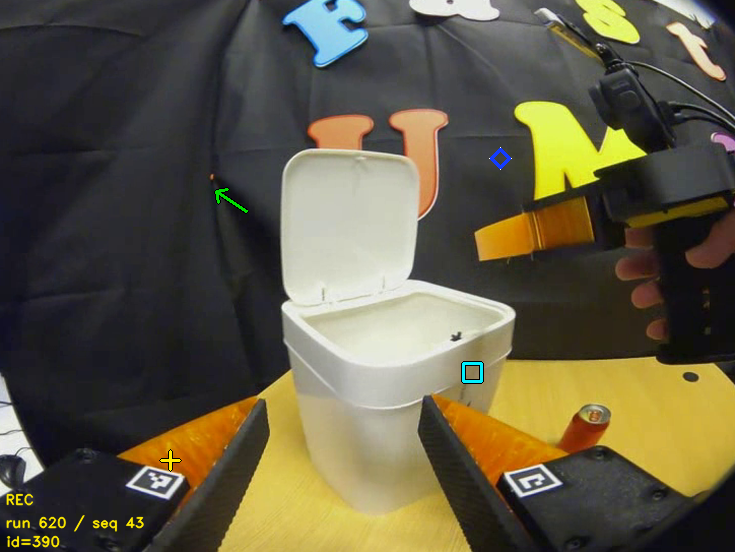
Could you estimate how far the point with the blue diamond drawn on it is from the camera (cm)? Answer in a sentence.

The photo places the point with the blue diamond drawn on it at a depth of 57.4 centimeters.

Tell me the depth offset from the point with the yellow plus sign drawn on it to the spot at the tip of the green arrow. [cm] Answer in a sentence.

Relative to the camera, the spot at the tip of the green arrow is deeper than the point with the yellow plus sign drawn on it by 63.6 centimeters.

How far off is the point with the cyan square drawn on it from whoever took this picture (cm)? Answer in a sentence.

Seen from the camera, the point with the cyan square drawn on it lies at a depth of 27.0 centimeters.

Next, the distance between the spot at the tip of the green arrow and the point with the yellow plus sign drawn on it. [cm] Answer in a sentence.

Measured point to point, the spot at the tip of the green arrow and the point with the yellow plus sign drawn on it are 76.9 centimeters apart.

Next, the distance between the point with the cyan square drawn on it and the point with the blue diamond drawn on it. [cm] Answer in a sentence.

In the real scene, the point with the cyan square drawn on it and the point with the blue diamond drawn on it are separated by 50.6 centimeters, point to point.

